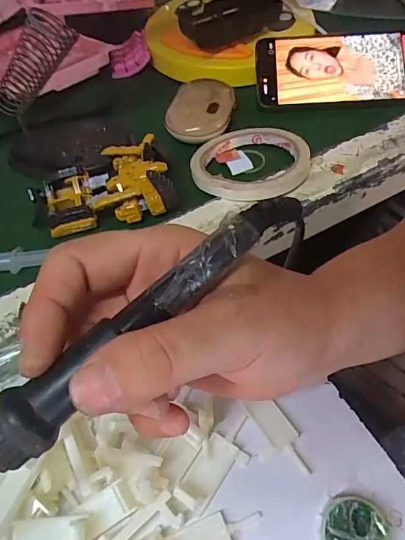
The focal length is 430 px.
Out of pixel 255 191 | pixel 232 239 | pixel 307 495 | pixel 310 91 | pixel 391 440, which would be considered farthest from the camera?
pixel 310 91

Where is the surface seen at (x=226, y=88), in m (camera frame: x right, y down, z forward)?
(0.024, -0.180, 0.425)

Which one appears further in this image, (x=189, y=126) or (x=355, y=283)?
(x=189, y=126)

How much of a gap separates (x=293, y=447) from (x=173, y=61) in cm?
39.2

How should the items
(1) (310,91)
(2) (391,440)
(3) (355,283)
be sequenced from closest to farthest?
(3) (355,283) < (2) (391,440) < (1) (310,91)

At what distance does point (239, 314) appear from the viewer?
14.5 cm

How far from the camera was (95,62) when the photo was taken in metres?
0.47

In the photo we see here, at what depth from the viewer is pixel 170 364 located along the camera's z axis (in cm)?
12.9

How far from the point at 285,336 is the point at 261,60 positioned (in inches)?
14.45

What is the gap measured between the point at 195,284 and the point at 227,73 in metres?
0.36

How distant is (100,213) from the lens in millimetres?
348

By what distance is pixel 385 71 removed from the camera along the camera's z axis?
419 millimetres

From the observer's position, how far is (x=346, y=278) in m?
0.20

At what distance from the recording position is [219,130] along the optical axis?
1.297 feet

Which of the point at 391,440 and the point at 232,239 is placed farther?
the point at 391,440

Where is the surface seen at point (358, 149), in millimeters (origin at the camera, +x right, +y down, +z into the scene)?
(134, -103, 369)

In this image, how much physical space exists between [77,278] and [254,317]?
63 millimetres

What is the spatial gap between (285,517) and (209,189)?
23.3 centimetres

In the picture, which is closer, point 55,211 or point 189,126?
point 55,211

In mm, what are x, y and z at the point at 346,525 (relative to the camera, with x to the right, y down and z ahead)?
(71, 126, 213)

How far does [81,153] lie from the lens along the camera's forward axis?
389mm

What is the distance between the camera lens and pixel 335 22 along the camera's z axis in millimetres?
512

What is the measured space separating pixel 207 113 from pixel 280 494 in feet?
1.05
